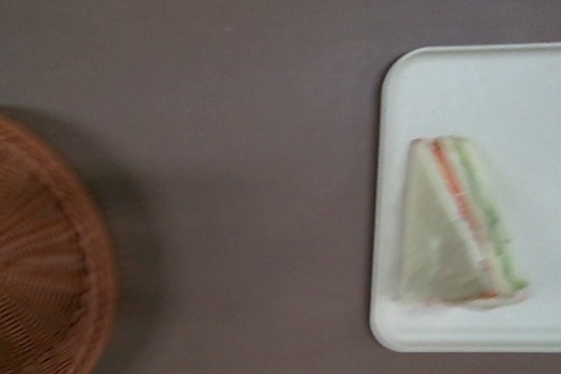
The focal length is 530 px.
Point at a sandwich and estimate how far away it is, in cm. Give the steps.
Position in the image: (457, 227)
Opposite edges: (460, 303), (470, 142)
Size in pixels = sqrt((470 - 460)^2 + (303 - 142)^2) = 161 px
Actual size ≈ 13.6 cm
Depth = focal length * actual size / size in pixels = 530 * 13.6 / 161 = 44.8 cm
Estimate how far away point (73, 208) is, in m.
0.430
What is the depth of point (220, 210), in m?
0.481
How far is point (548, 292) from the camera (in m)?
0.475
